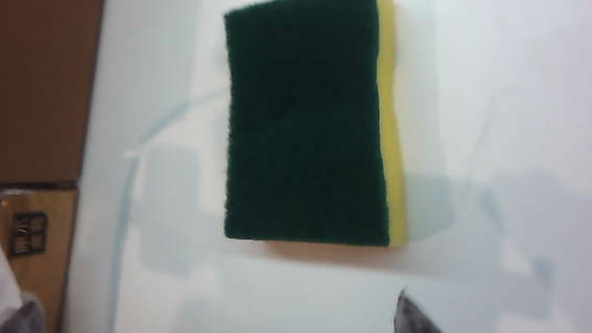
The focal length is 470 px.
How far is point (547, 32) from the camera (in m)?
0.178
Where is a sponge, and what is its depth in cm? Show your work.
Location: (315, 167)
Edges: (230, 111), (393, 111)
Size in the image = 393 - 230 = 163 px
Physical size ~ 7.0 cm
Distance from the camera = focal length * physical size / size in the image = 470 * 7.0 / 163 = 20.2 cm
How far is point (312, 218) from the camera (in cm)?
18.4
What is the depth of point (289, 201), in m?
0.191
